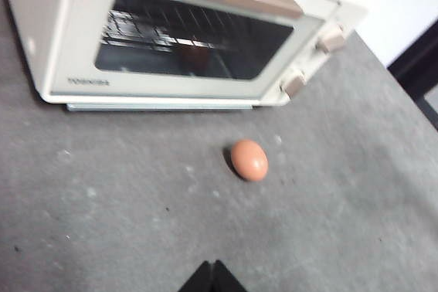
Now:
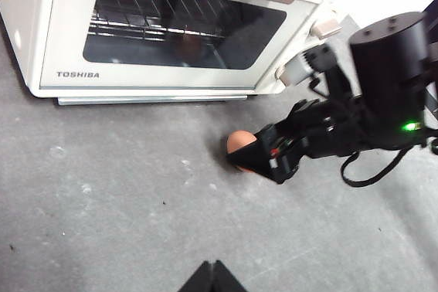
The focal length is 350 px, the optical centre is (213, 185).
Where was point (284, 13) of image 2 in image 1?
[291, 27]
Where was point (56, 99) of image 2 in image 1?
[66, 105]
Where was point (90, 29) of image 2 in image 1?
[102, 39]
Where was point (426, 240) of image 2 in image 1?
[427, 253]
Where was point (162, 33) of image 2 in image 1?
[171, 44]
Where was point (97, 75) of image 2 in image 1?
[107, 83]
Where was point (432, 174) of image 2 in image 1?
[434, 188]
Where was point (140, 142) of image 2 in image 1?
[146, 148]
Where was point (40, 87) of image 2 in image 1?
[51, 93]
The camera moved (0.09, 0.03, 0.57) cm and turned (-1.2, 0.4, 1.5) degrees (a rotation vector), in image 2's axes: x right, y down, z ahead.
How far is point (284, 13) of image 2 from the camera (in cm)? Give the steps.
Same point in image 1: (291, 27)
Lens distortion: small
Corrected for the turn = (291, 27) rotated by (1.2, -0.4, -1.5) degrees = (285, 16)
Parallax in y = 16 - 13 = 3 px, too small to triangulate
Depth: about 39.8 cm
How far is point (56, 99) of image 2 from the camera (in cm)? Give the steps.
Same point in image 1: (66, 105)
Lens distortion: small
Corrected for the turn = (66, 105) rotated by (1.2, -0.4, -1.5) degrees = (60, 101)
Parallax in x = 60 - 56 = 4 px, too small to triangulate
Depth: about 38.2 cm
